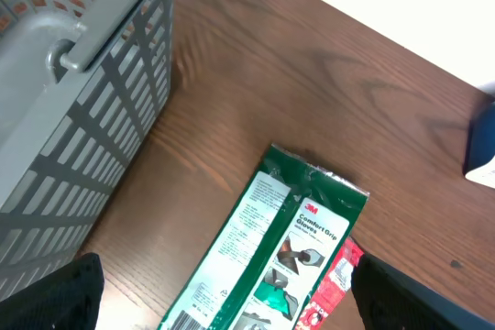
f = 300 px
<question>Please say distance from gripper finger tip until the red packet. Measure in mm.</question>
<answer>315</answer>
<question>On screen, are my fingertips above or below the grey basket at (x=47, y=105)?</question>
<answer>below</answer>
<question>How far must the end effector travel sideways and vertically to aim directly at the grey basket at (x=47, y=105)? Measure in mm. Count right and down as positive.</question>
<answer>-97, -30</answer>
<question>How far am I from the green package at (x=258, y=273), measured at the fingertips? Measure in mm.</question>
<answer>278</answer>
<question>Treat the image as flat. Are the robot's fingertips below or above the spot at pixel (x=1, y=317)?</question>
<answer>above</answer>
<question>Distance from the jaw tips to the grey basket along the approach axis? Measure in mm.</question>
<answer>89</answer>
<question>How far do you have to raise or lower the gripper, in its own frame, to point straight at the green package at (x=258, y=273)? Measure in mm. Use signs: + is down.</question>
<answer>199</answer>
